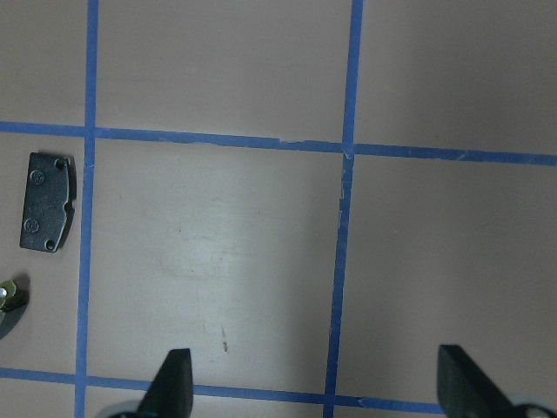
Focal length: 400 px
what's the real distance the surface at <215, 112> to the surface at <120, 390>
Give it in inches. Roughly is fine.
11 in

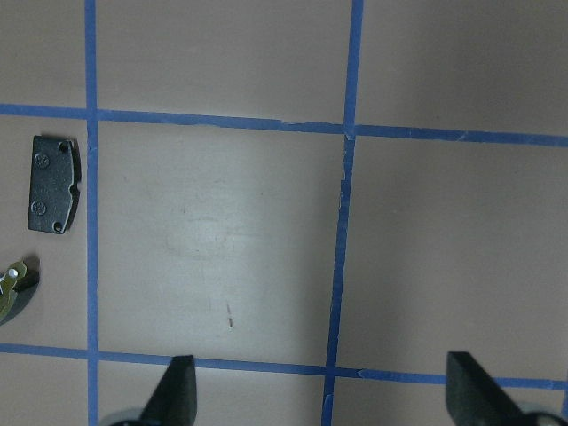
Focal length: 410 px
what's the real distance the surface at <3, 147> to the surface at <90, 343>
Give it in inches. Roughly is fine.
8 in

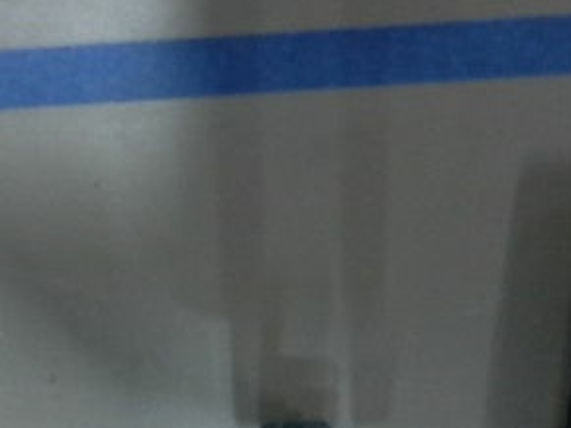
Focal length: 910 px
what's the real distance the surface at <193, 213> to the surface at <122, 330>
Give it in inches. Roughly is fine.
1 in

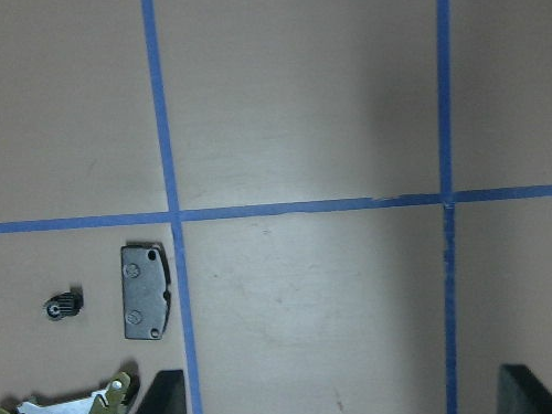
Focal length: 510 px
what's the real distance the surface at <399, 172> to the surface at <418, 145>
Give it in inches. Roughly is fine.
1 in

